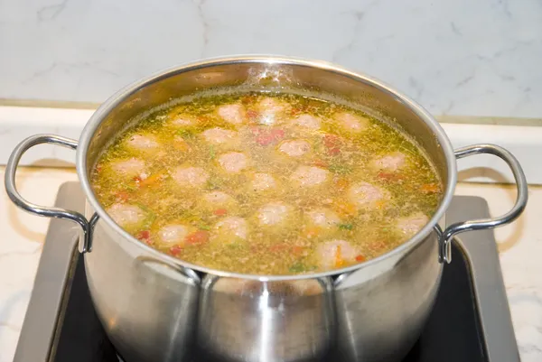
From end to end, how long is the meatball at pixel <336, 254> in millimetres?
27 mm
depth from camera for the meatball at pixel <336, 254>
Measure in millimetres.
690 mm
From where this photo was taken, how far away is the pot handle at pixel <487, 221> in millimetres?
659 mm
